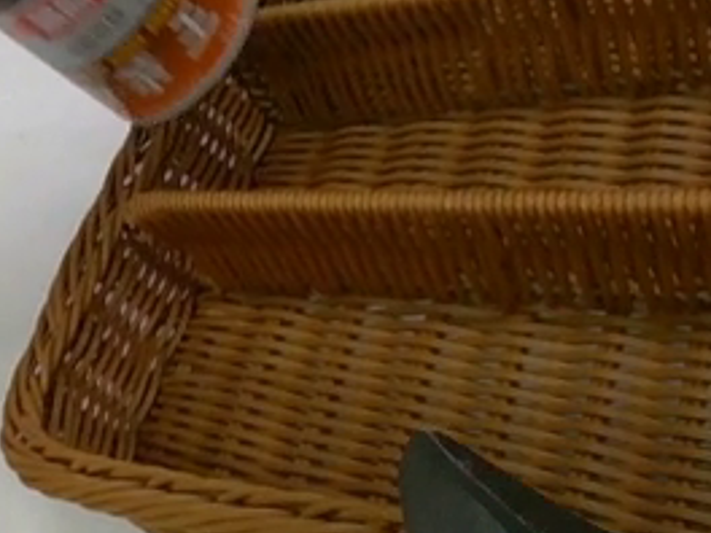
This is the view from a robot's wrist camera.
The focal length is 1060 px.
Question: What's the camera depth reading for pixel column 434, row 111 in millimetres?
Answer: 402mm

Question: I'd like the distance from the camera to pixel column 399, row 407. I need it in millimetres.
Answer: 334mm

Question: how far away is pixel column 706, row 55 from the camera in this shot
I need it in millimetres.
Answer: 345mm

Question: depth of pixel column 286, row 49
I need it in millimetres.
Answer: 399mm

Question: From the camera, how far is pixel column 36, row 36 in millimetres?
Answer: 294mm

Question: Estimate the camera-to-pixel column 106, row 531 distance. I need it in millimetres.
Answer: 362mm

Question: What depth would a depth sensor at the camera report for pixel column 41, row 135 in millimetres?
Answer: 530mm

